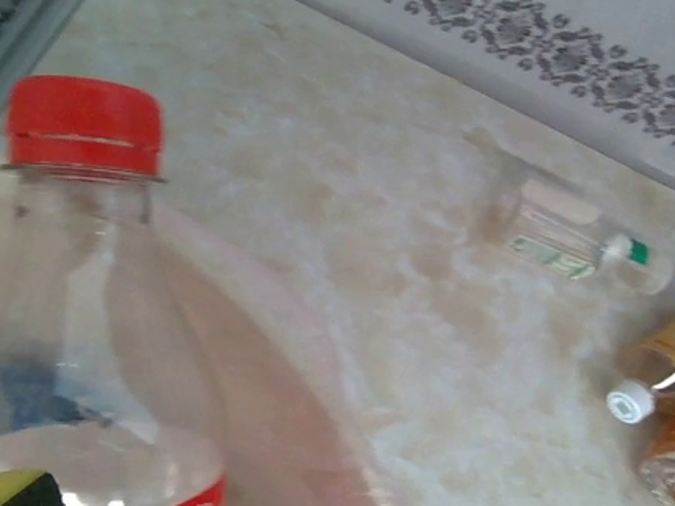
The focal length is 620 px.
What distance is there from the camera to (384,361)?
47.3 centimetres

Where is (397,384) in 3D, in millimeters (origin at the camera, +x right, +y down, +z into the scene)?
(46, 101, 468)

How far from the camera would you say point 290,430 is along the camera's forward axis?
153 millimetres

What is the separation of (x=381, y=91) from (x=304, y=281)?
207 millimetres

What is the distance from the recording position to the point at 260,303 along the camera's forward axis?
0.486 ft

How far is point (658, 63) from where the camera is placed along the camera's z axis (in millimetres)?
540

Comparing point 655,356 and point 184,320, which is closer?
point 184,320

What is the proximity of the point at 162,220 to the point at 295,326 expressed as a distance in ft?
0.133

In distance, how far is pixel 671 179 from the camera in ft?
2.121

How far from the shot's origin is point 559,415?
495 millimetres

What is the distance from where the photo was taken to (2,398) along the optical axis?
0.132m

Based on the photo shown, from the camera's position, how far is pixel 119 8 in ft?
1.752

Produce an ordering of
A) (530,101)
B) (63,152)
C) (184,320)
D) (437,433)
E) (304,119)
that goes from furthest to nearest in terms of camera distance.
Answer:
(530,101), (304,119), (437,433), (184,320), (63,152)

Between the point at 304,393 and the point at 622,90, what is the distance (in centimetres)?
54.4

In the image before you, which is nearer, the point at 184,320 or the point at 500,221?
the point at 184,320

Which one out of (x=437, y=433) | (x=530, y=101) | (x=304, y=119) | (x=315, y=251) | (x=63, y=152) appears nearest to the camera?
(x=63, y=152)

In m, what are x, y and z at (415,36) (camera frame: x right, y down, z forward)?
(0.075, -0.207, 0.596)

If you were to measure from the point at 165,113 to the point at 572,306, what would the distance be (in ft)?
1.263

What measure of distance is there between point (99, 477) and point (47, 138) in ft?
0.231

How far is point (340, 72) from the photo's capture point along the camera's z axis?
0.572 meters

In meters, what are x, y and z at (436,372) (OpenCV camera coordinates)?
(0.078, 0.094, 0.481)

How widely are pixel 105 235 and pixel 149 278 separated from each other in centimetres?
1.4

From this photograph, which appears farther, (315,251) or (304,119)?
(304,119)
